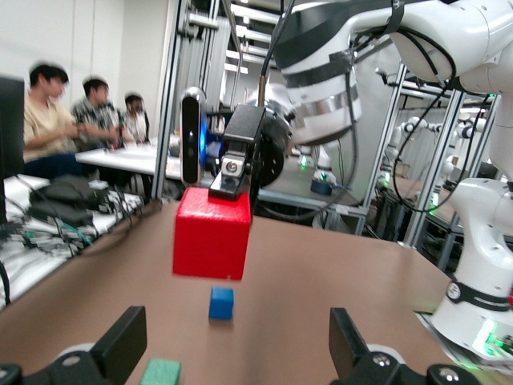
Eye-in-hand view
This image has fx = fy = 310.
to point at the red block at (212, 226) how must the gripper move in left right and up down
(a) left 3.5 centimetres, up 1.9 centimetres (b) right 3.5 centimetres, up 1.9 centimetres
a

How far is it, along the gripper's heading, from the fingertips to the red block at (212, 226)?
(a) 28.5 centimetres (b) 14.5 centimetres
b

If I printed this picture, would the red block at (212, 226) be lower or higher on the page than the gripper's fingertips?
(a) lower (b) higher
b

